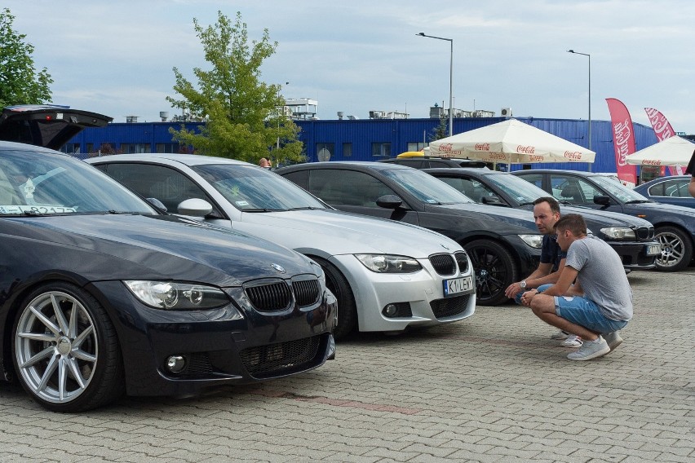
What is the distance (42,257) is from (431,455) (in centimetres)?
238

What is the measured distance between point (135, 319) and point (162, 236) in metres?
0.76

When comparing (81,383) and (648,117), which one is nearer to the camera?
(81,383)

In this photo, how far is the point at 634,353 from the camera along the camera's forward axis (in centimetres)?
788

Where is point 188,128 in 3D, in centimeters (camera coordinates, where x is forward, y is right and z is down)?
(7200, -1164, -753)

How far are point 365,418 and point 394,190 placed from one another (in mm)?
5358

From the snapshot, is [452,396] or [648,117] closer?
[452,396]

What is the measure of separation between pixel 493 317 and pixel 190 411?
497 cm

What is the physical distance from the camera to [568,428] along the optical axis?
207 inches

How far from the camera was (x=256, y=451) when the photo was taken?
4691 millimetres

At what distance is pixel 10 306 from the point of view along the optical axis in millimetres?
5469

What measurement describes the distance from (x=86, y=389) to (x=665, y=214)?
12558 mm

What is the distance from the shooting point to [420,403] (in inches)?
228

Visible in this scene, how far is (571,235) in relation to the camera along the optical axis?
25.0ft

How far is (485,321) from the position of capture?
31.4 feet

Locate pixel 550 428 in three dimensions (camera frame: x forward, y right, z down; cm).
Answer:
(523, 108, 105)

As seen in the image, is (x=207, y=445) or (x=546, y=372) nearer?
(x=207, y=445)

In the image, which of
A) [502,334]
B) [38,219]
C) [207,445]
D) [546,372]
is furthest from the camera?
[502,334]

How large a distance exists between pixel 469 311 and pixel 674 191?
11061 mm

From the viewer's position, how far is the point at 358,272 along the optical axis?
25.3 feet

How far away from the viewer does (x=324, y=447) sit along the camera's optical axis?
4.79 meters

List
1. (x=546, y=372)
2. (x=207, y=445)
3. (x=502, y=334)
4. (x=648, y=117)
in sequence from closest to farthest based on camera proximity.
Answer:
(x=207, y=445) → (x=546, y=372) → (x=502, y=334) → (x=648, y=117)

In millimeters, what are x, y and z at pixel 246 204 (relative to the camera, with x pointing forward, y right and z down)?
(8383, -856, -232)
